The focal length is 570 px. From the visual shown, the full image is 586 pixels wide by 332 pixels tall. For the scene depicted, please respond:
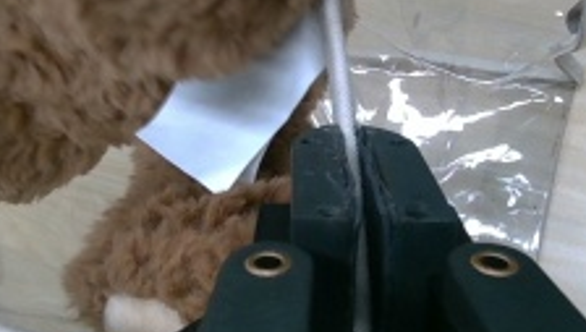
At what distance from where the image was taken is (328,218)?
82 millimetres

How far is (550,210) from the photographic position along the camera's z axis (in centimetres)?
28.7

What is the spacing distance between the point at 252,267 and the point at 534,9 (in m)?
0.341

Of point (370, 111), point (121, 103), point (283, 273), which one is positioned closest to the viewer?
point (283, 273)

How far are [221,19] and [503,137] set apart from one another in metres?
0.238

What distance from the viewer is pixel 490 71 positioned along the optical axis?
1.114ft

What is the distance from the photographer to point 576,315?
6.4cm

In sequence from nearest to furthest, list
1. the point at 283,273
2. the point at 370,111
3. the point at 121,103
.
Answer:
the point at 283,273
the point at 121,103
the point at 370,111

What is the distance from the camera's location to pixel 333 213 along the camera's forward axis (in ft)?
0.275

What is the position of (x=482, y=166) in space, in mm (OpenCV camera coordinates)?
(103, 0, 309)

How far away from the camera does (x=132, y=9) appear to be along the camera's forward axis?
0.381ft

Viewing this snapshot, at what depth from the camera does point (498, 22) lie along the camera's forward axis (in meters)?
0.358

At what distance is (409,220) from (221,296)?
28 millimetres

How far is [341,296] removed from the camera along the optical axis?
84 mm

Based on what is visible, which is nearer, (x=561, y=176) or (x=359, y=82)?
(x=561, y=176)

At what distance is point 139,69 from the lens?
0.430ft

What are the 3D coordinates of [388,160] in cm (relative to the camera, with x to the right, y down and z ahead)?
(1.7, -0.1, 10.0)

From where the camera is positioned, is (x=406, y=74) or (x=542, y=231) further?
(x=406, y=74)

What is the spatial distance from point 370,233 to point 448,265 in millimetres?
19

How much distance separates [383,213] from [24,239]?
0.357 m

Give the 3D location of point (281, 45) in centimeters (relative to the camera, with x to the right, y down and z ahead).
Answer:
(-0.3, -3.0, 14.0)

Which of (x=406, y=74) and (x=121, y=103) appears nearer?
(x=121, y=103)
